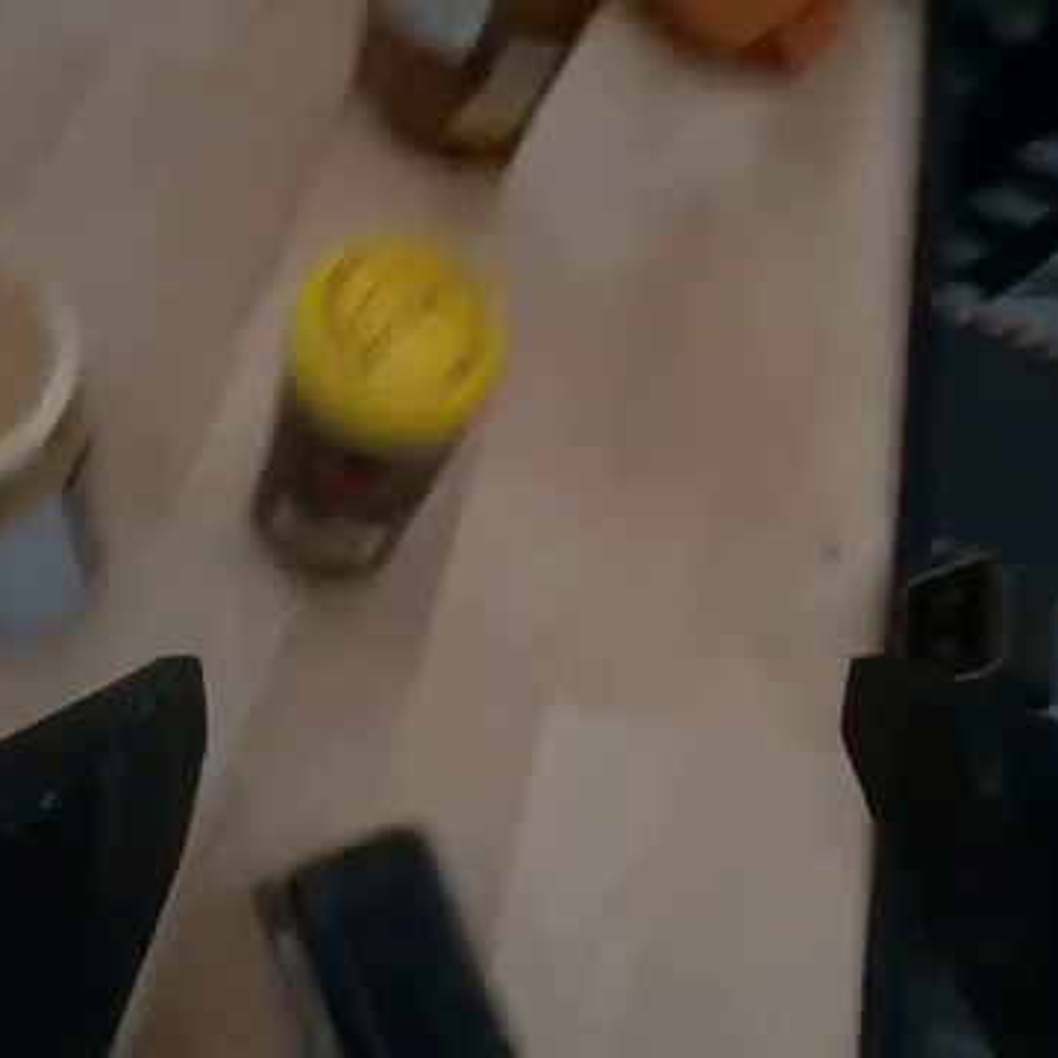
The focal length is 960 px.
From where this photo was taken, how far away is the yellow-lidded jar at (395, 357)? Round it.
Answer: 8in
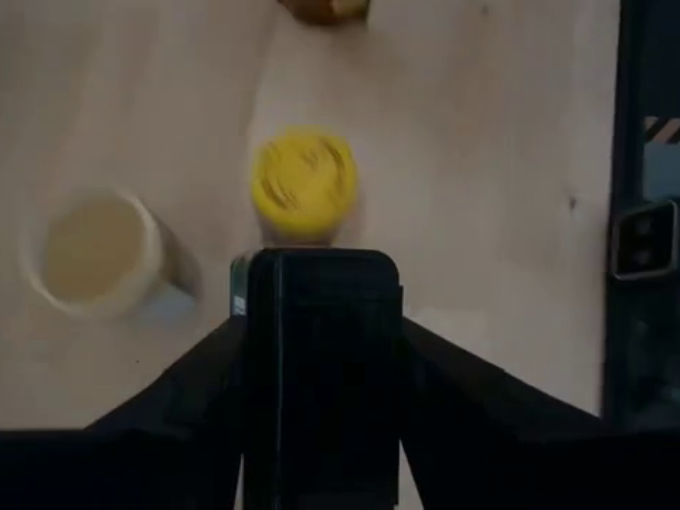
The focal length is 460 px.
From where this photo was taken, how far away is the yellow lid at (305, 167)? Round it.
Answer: 8in
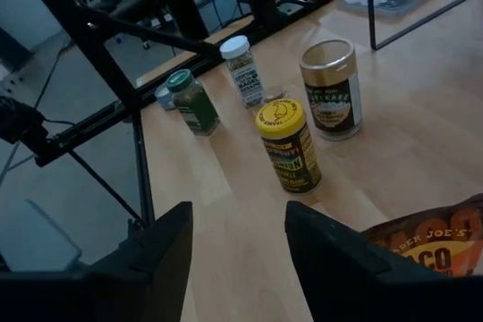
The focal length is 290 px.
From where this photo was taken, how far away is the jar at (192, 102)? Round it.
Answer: 18in
